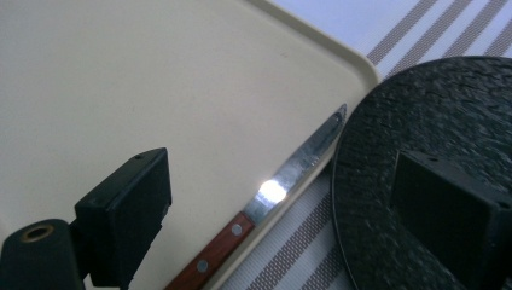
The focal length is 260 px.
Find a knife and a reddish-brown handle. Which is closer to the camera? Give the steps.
Knife: at (275, 190), depth ≈ 17.1 cm
Reddish-brown handle: at (202, 268), depth ≈ 14.7 cm
Compare the depths: 14.7 < 17.1
Closer to the camera: reddish-brown handle
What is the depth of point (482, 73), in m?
0.178
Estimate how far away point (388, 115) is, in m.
0.171
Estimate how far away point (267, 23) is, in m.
0.231
